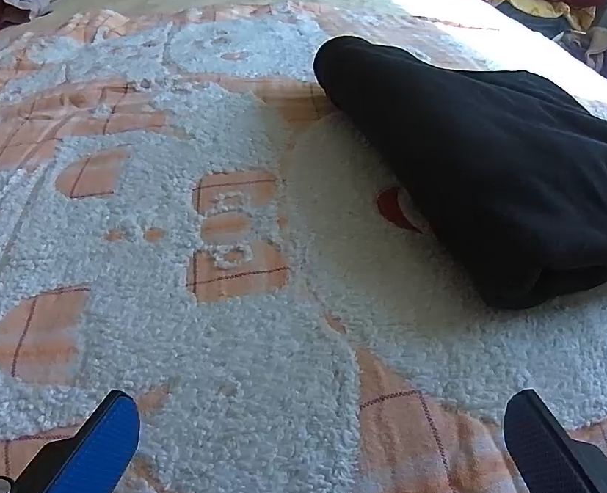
Operator: Range to point x=429, y=315? (in inches)
Robot: 7.5 inches
Operator: Say the depth of point x=365, y=184. (in inches)
Robot: 10.6 inches
Operator: How far is point x=44, y=268 from me, looking through this camera? (in inches)
Robot: 7.8 inches
Operator: I'm checking: point x=2, y=442 further than 9 inches from the camera? Reply YES or NO.
Robot: NO
Operator: Tell me the distance between the camera and point x=254, y=293. (in inches)
Robot: 7.7 inches
Operator: Which one is closer up, point x=261, y=207 or point x=288, y=69?
Robot: Point x=261, y=207
Operator: How far is point x=44, y=268 from point x=261, y=207? (in inches)
Robot: 4.7 inches
Operator: Estimate how far point x=288, y=69 lies from point x=2, y=442 in the physical scene. (in inches)
Robot: 14.9 inches
